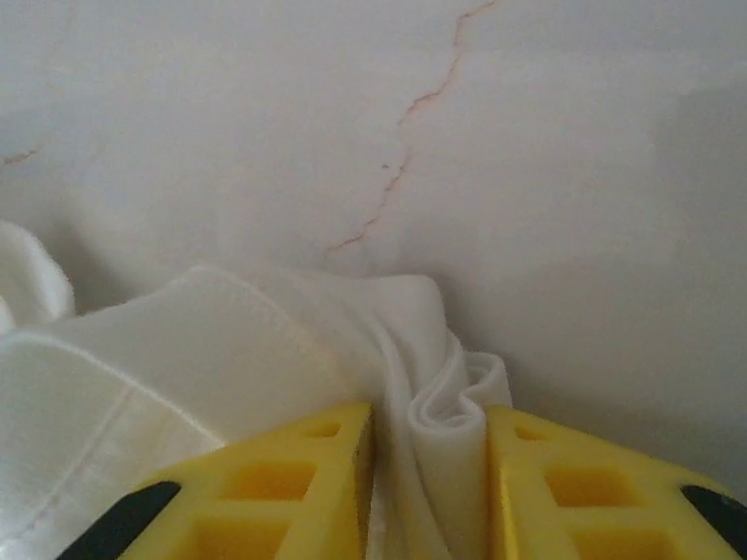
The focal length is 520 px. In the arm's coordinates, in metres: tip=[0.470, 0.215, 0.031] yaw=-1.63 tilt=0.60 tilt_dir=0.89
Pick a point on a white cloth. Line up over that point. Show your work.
White cloth: pixel (209, 391)
Spot straight below the gripper: (427, 428)
Offset right in the picture ≈ -0.034 m
Offset up in the picture ≈ 0.006 m
Picture right, in the arm's axes = (cos(yaw), sin(yaw)) = (cos(-1.63), sin(-1.63)) = (-0.059, -0.998)
Picture up, in the arm's axes = (-sin(yaw), cos(yaw)) = (0.998, -0.059)
Move = offset right × picture right + offset up × picture up = -0.034 × (-0.059, -0.998) + 0.006 × (0.998, -0.059) = (0.008, 0.034) m
Target = tip + move = (0.470, 0.215) + (0.008, 0.034) = (0.478, 0.249) m
Length of the move = √(0.008² + 0.034²) = 0.035 m
Already lined up (within 0.02 m)? 0.035 ≥ 0.02, so no
